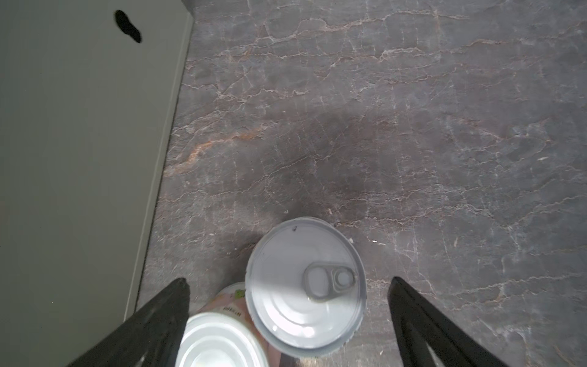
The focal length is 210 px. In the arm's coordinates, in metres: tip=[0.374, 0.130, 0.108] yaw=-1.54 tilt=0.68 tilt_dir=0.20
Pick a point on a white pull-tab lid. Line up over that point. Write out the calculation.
White pull-tab lid: pixel (305, 286)
Spot straight below the gripper: (294, 272)
Error right in the image ~ 0.006 m
Error up in the image ~ -0.008 m
Image right, in the arm's axes = (cos(yaw), sin(yaw)) = (cos(-1.54), sin(-1.54)) = (0.031, -1.000)
Image up, in the arm's axes = (-sin(yaw), cos(yaw)) = (1.000, 0.031)
Move = error right * image right + error up * image up = 0.006 * (0.031, -1.000) + (-0.008) * (1.000, 0.031) = (-0.008, -0.006) m
New position = tip + move = (0.374, 0.130) + (-0.008, -0.006) = (0.366, 0.124) m
Distance to move = sqrt((-0.008)**2 + (-0.006)**2) = 0.010 m
Lined up before the move (within 0.02 m)? 0.010 < 0.02, so yes
